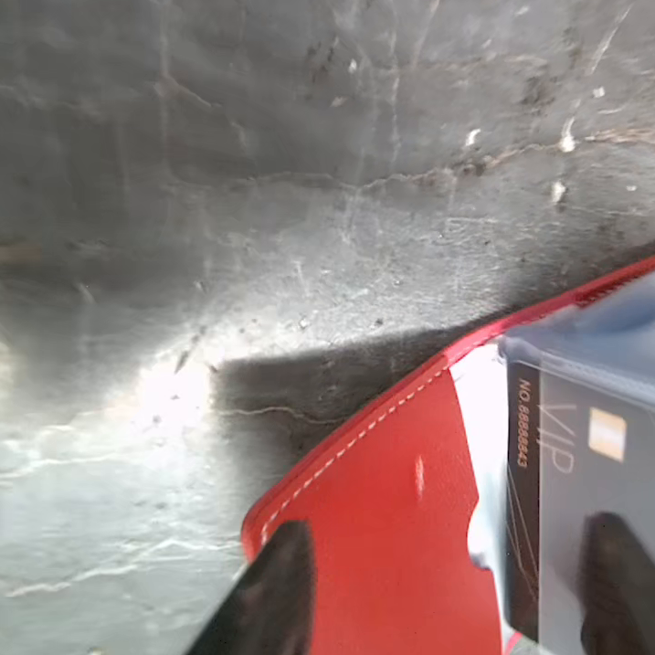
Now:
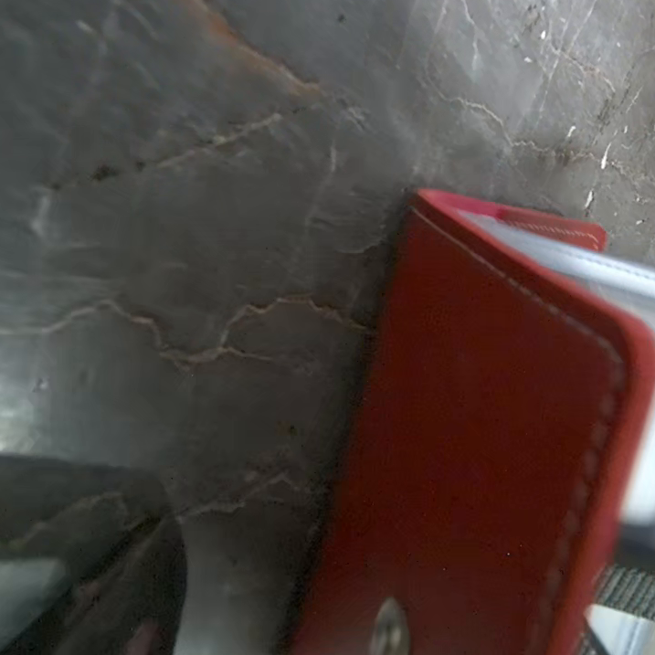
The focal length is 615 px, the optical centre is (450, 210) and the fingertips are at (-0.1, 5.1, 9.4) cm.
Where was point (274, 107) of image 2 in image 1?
out of view
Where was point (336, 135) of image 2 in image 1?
[78, 273]
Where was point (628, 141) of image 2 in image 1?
[615, 102]
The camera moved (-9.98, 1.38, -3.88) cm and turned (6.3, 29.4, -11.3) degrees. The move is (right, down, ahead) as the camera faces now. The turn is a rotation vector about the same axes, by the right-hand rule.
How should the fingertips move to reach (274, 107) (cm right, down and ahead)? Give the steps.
Same point in image 1: out of view, so can't triangulate
Estimated depth ≈ 9.2 cm
Right of the camera ≈ -2.6 cm
Down from the camera ≈ -1.4 cm
Offset = (right, down, depth) - fingertips = (-2.6, -1.4, 9.2) - (-0.1, 5.1, 9.4) = (-2.5, -6.5, -0.2) cm
Would the fingertips close on that exact spot? no
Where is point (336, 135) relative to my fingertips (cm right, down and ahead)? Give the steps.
Same point in image 1: (78, 273)
Lens distortion: small
Corrected for the turn = (78, 273) rotated by (-6.3, -29.4, 11.3) degrees = (-676, 237)
Parallax in x = -676 - 336 = -1012 px
Pixels from centre = -676 - 450 = -1126 px
Depth = (focal length * move right - pixels from centre * move ahead) / parallax = (615 * (-9.98) - (-1126) * (-3.88)) / (-1012) = (-6137.7 - 4368.88) / (-1012) = -10506.58 / (-1012) = 10.4 cm
Right of the camera = (x - centre x) * depth / focal length = (336 - 450) * 10.4 / 615 = -1.9 cm
Down from the camera = (y - centre y) * depth / focal length = (135 - 210) * 10.4 / 615 = -1.3 cm
Offset = (right, down, depth) - fingertips = (-1.9, -1.3, 10.4) - (-0.1, 5.1, 9.4) = (-1.8, -6.4, 1.0) cm
Would the fingertips close on that exact spot? no
